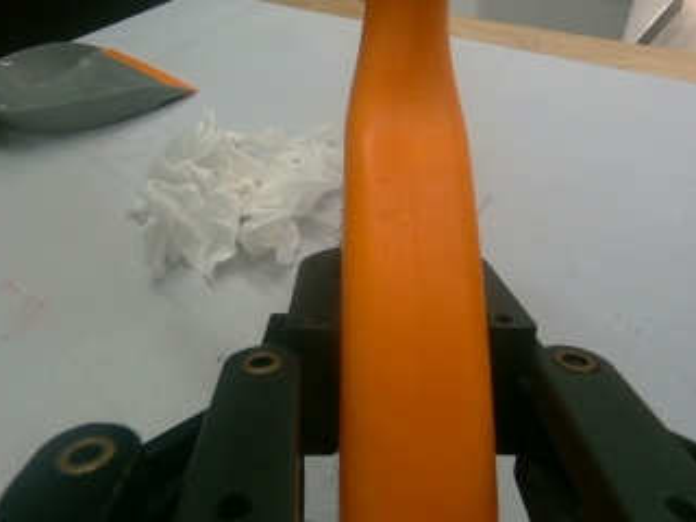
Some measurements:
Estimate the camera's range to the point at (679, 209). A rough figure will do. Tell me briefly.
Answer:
Close to 24 centimeters.
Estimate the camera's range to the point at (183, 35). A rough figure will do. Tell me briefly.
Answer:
Close to 50 centimeters.
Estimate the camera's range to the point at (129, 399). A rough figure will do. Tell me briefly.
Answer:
Close to 20 centimeters.
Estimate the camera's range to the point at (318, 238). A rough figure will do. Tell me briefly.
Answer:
Close to 26 centimeters.
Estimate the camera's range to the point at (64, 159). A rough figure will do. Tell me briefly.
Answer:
Close to 35 centimeters.
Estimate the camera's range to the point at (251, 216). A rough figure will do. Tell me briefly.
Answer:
Close to 24 centimeters.
